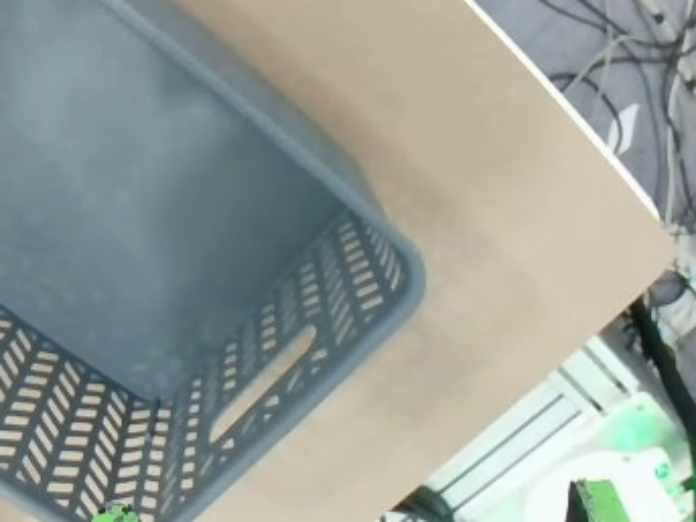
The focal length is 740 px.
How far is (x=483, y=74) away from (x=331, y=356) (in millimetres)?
176

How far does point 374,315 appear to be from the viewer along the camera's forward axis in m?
0.300

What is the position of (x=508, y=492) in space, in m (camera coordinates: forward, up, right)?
(0.695, -0.228, 0.159)

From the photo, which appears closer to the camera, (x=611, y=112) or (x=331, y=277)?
(x=331, y=277)

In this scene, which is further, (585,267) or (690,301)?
(690,301)

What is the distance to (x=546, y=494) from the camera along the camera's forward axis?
689 millimetres

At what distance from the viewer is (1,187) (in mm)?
382

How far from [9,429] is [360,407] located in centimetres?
21.8

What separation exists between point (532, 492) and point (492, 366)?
0.301 metres

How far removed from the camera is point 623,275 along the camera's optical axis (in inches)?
17.26

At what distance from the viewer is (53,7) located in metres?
0.345

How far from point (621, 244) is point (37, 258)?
347 millimetres

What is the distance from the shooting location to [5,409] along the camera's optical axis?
0.357m

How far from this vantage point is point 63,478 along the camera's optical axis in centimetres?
35.4

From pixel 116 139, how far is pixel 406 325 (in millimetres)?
201

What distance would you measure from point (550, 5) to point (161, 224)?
3.410 ft

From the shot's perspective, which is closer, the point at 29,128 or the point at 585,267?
the point at 29,128

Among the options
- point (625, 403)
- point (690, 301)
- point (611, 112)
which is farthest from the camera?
point (690, 301)

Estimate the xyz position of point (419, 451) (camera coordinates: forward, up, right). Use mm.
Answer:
(483, -128, 48)

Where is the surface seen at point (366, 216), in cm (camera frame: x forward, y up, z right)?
(27.2, 1.7, 0.7)

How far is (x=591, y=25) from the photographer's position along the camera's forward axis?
4.081 feet

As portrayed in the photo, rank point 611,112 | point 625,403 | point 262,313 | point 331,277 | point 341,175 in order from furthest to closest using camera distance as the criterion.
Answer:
point 611,112 > point 625,403 > point 262,313 > point 331,277 > point 341,175

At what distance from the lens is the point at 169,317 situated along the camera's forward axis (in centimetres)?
42.6
